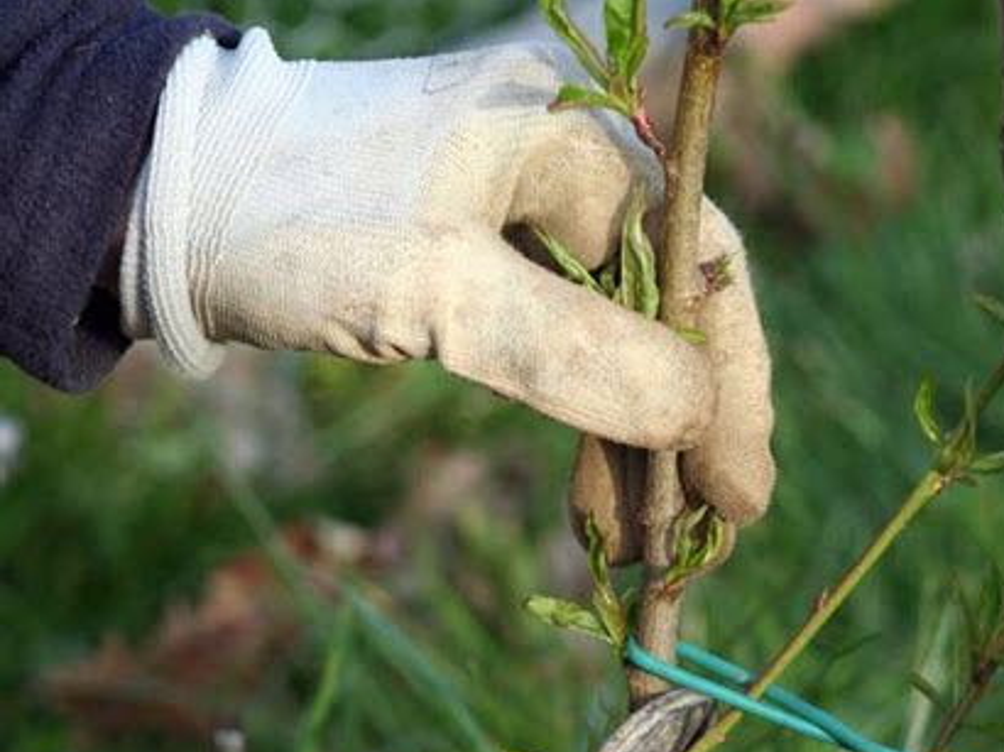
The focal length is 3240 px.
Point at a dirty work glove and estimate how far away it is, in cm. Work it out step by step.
Pixel: (434, 246)
Edges: (155, 133), (767, 373)
Span in the image = √((767 − 155)² + (373 − 133)²) = 657 px
Physical span ≈ 14.2 cm
Distance from the camera = focal length × physical span ÷ span in the image = 3240 × 14.2 ÷ 657 = 70.0 cm
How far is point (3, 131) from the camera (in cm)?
74.3
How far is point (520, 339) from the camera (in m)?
0.673
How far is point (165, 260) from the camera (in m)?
0.732
